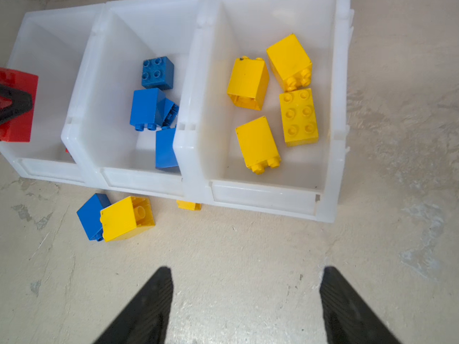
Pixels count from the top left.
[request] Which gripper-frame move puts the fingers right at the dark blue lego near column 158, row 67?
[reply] Left 4.0 inches, then up 1.4 inches, then forward 9.4 inches.
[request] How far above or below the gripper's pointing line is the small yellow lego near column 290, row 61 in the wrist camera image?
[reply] Up 1.9 inches.
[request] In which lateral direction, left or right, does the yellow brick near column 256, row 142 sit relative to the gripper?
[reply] Right.
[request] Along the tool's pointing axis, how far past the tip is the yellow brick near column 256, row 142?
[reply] 5.6 inches.
